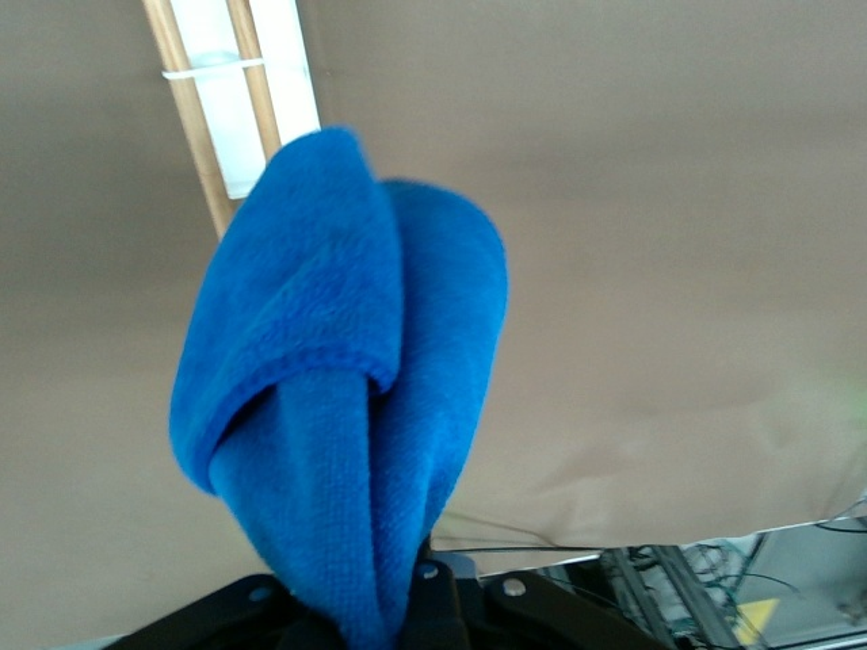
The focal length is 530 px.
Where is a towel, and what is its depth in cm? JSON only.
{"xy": [337, 408], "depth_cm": 11.2}
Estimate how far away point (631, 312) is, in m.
0.643
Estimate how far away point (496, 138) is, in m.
0.503
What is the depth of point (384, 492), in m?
0.111
